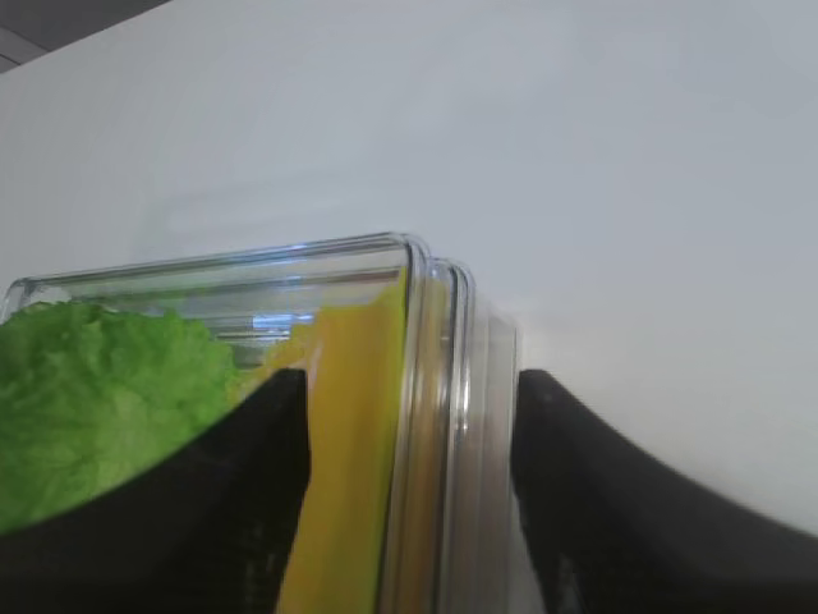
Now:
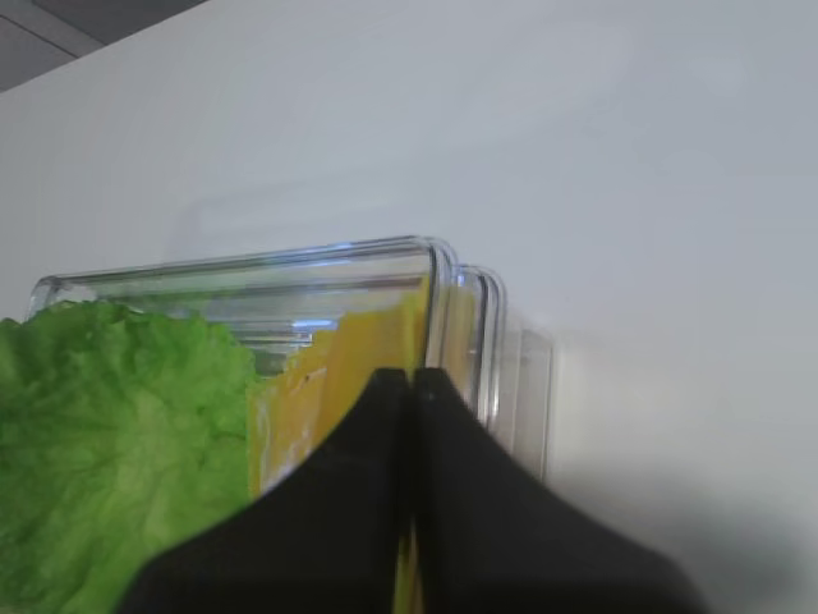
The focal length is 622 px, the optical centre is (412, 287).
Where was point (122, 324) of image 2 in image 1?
[97, 324]
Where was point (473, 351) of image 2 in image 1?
[446, 338]
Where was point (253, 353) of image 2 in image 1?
[231, 348]
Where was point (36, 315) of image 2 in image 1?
[11, 317]
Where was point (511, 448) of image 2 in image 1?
[482, 427]
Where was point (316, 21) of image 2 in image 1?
[278, 21]
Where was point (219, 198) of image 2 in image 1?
[186, 197]
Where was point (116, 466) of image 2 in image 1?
[97, 462]
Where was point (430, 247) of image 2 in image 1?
[405, 242]
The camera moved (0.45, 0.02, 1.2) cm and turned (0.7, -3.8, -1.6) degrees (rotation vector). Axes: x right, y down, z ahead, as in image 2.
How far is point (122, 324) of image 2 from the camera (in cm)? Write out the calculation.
In image 1: (97, 324)
Lens distortion: small
With the camera's turn undone = (97, 324) rotated by (-0.7, 3.8, 1.6) degrees = (146, 322)
Disparity in x = 146 - 122 = 24 px
Pixels from centre = 146 - 412 = -266 px
Depth = (focal length × move right - pixels from centre × move ahead) / disparity = (622 × 0.45 - (-266) × 1.2) / 24 = (279.9 - (-319.2)) / 24 = 599.1 / 24 = 25.0 cm
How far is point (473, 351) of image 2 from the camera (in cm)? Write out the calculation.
In image 1: (446, 338)
Lens distortion: small
With the camera's turn undone = (446, 338) rotated by (-0.7, 3.8, 1.6) degrees = (486, 347)
Disparity in x = 486 - 473 = 13 px
Pixels from centre = 486 - 412 = 74 px
Depth = (focal length × move right - pixels from centre × move ahead) / disparity = (622 × 0.45 - 74 × 1.2) / 13 = (279.9 - 88.8) / 13 = 191.1 / 13 = 14.7 cm
